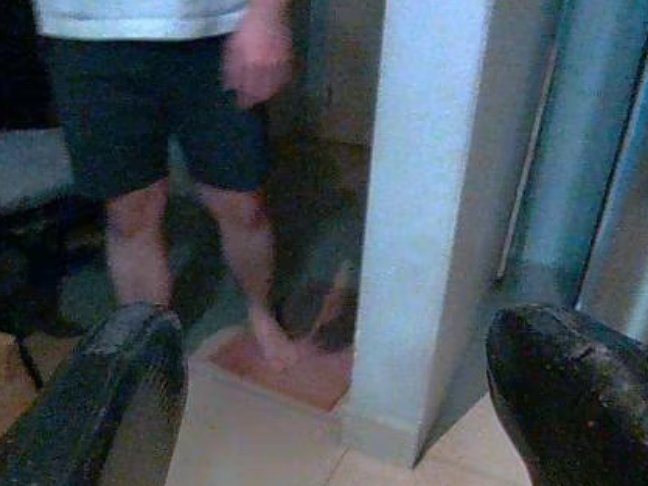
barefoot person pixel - (168, 95)
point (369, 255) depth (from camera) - 103.3 cm
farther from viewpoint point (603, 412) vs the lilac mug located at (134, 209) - lilac mug not visible
